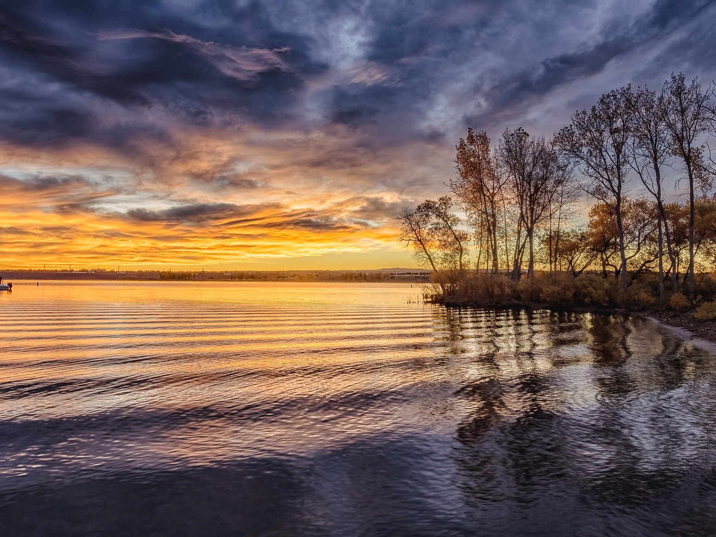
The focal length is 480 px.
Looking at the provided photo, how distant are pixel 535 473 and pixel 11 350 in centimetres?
1807

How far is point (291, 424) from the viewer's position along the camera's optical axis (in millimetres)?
8341

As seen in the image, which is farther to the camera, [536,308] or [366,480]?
[536,308]

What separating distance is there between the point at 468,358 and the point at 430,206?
118 feet

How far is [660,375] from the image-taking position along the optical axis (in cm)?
1219

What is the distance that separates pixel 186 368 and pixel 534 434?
9907mm

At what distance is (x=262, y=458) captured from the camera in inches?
266

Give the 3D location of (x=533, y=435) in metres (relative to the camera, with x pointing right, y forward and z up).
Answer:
(2.84, 7.56, -2.69)

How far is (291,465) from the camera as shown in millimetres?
6488

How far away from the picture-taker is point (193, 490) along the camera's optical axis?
5.78m

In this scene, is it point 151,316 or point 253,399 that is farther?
point 151,316

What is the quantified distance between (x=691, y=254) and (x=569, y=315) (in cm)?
1017

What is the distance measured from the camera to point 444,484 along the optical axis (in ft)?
19.2

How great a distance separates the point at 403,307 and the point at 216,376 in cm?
3087

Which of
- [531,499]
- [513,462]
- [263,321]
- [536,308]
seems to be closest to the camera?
[531,499]

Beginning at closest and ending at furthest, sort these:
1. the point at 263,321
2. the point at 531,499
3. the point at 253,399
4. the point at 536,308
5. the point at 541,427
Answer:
1. the point at 531,499
2. the point at 541,427
3. the point at 253,399
4. the point at 263,321
5. the point at 536,308

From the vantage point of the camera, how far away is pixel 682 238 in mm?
46337

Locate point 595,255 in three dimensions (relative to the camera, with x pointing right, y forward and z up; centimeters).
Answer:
(2593, 5099, 143)

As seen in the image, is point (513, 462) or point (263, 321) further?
point (263, 321)

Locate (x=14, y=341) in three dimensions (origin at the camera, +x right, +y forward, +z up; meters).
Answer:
(-13.50, 19.47, -2.88)

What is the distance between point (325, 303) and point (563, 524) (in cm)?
4524

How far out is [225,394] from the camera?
418 inches

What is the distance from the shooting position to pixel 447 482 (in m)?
5.91
